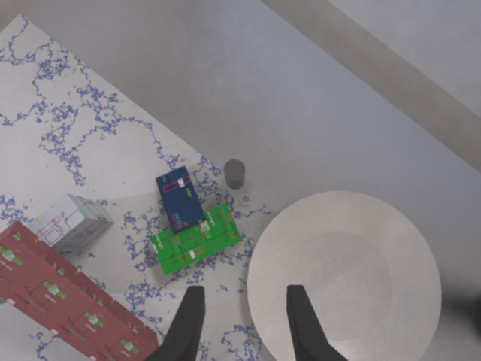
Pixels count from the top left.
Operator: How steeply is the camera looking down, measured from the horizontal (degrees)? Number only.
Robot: 80
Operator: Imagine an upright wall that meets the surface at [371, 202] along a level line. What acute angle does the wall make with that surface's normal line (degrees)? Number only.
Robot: 25
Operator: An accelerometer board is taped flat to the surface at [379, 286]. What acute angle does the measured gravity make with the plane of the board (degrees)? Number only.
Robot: 90
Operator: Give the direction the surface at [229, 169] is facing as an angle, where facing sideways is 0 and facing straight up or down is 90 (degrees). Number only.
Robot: 90
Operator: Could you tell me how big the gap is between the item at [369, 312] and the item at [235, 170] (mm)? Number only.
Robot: 56
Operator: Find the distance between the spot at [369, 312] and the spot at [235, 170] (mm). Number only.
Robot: 232
